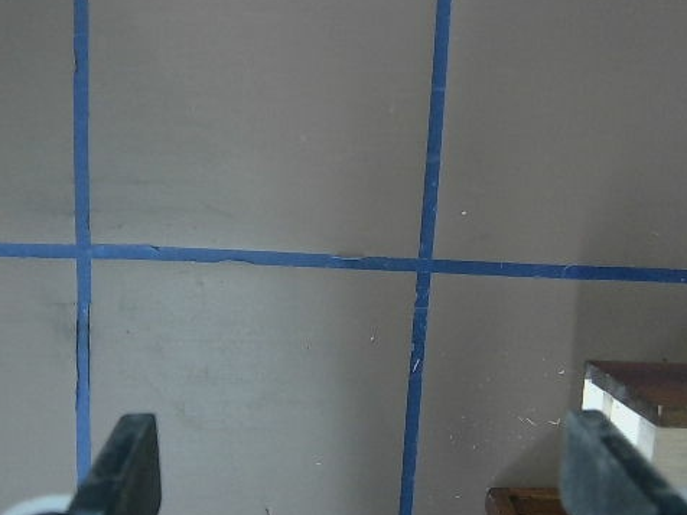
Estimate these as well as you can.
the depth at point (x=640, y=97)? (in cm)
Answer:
46.7 cm
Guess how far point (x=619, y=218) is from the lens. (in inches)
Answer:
18.9 in
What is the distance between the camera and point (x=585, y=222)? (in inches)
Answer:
18.9 in
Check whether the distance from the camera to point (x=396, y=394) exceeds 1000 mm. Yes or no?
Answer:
No
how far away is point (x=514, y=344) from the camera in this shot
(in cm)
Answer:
49.1 cm
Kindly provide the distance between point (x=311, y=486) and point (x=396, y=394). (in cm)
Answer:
9.5 cm
